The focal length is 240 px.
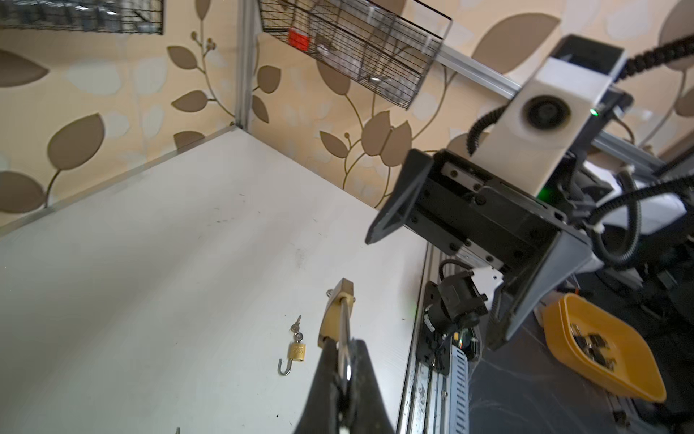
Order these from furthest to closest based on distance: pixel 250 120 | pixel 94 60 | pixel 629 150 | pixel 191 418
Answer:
pixel 250 120 → pixel 629 150 → pixel 94 60 → pixel 191 418

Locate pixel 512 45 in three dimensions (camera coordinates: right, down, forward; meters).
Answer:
(0.346, -0.335, 0.503)

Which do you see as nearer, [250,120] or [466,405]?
[466,405]

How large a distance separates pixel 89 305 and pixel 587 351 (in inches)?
41.76

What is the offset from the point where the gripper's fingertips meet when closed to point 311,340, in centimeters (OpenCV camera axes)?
(-6.3, 16.1, 35.0)

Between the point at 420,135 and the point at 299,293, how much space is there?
0.504m

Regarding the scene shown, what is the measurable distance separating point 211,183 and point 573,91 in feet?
2.178

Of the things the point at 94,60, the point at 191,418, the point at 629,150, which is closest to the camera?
the point at 191,418

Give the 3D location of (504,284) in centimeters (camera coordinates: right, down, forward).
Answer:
(12.1, 4.8, 18.5)

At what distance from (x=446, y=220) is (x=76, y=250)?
0.588 meters

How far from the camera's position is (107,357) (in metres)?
0.338

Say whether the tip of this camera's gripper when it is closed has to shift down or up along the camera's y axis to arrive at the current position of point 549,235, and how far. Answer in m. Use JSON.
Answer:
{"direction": "up", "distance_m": 0.039}

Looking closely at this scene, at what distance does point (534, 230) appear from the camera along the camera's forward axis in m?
0.162

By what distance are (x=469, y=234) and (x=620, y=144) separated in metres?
0.586

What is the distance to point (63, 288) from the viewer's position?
1.222ft

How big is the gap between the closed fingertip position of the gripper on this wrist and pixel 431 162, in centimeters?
14.0

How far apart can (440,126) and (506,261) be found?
53.2cm

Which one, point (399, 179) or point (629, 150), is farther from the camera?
point (629, 150)

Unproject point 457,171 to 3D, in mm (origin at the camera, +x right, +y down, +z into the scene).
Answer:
(88, -34, 190)

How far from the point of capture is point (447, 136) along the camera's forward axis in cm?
64.6

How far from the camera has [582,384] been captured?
582 millimetres

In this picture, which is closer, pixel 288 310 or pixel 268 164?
pixel 288 310

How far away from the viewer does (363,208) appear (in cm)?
74.5

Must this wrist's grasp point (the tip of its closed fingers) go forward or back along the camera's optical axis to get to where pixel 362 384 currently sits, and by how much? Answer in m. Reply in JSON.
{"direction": "back", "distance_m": 0.024}

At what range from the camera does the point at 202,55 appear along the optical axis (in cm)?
60.6

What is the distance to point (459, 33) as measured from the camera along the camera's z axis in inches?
20.60

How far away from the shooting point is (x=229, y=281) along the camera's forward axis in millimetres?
463
